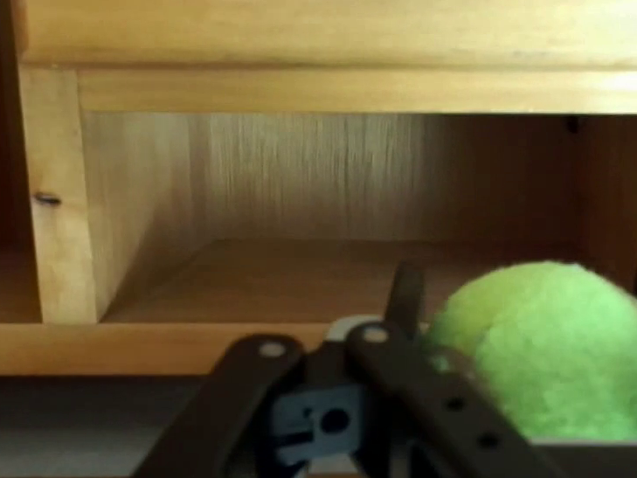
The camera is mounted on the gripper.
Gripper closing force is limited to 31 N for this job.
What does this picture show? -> It shows a dark gripper and a fuzzy green ball in front of an open wooden shelf compartment.
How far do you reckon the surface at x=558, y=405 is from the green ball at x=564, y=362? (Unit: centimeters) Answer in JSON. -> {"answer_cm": 0.9}
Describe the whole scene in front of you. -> I see a light wooden shelf unit with an empty open compartment in the middle. My dark gripper reaches in from the bottom of the view, and a fuzzy bright green ball is at the lower right. Below the shelf's edge there is a darker grey area.
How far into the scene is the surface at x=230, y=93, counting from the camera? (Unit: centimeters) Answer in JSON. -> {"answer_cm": 20.3}
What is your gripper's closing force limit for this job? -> 31 N
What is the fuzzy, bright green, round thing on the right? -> It looks like a tennis ball.
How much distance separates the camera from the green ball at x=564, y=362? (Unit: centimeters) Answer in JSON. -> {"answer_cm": 12.4}
